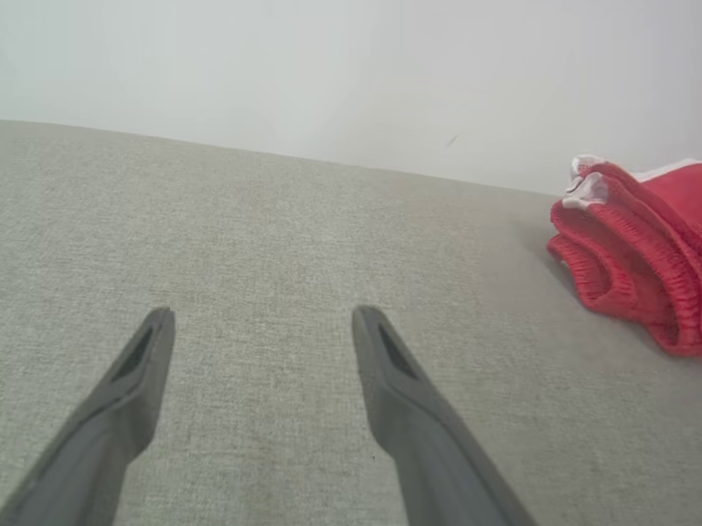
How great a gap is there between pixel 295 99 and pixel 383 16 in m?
0.136

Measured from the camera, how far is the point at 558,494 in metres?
0.193

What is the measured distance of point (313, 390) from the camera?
7.69 inches

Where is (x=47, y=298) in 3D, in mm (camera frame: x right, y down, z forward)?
(-150, 16, 193)

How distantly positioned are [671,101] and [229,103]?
1.922ft

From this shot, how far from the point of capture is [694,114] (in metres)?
0.695

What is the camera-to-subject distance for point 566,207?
1.072 feet

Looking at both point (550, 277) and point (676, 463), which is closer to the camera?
point (676, 463)

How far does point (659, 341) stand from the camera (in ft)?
0.958

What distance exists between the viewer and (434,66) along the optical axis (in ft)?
1.961

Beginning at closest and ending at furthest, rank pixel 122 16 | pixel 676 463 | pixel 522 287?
pixel 676 463 < pixel 522 287 < pixel 122 16

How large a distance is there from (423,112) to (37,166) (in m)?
0.477

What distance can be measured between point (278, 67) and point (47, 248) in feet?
1.376

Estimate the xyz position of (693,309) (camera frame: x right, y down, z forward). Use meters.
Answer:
(0.184, 0.026, 0.271)

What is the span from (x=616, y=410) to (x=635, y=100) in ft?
1.864

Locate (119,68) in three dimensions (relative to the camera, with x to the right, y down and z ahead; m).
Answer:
(-0.284, -0.245, 0.520)

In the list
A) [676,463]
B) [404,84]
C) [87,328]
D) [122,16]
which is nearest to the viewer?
[87,328]

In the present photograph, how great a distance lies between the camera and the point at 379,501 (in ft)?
0.546

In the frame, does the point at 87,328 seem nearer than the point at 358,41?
Yes

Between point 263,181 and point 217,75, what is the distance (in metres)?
0.274

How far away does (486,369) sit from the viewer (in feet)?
0.778

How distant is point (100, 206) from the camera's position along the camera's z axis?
26.8 cm

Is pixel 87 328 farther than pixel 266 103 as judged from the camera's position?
No
